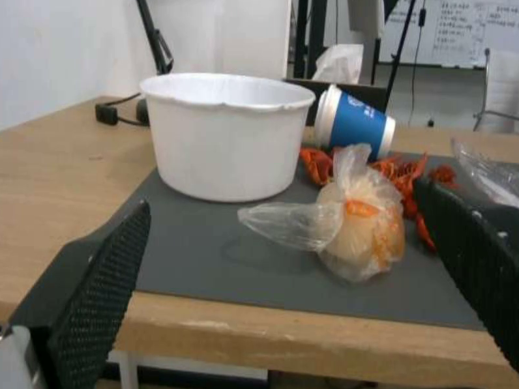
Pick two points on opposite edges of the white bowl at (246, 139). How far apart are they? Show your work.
True size ≈ 18.3 cm
Edge pixels: (152, 133), (300, 143)
Size in pixels = sqrt((300 - 152)^2 + (143 - 133)^2) = 148 px
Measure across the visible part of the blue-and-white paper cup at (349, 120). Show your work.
True size ≈ 12.7 cm
Edge pixels: (316, 113), (393, 131)
Size in pixels = sqrt((393 - 316)^2 + (131 - 113)^2) = 79 px
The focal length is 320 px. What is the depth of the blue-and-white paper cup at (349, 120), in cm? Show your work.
Depth = focal length * true size / size in pixels = 320 * 12.7 / 79 = 51.4 cm
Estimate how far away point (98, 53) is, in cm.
82.9
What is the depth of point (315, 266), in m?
0.288
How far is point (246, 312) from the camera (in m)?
0.238
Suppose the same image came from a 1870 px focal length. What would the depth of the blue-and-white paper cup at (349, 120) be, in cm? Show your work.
Depth = focal length * true size / size in pixels = 1870 * 12.7 / 79 = 300.6 cm
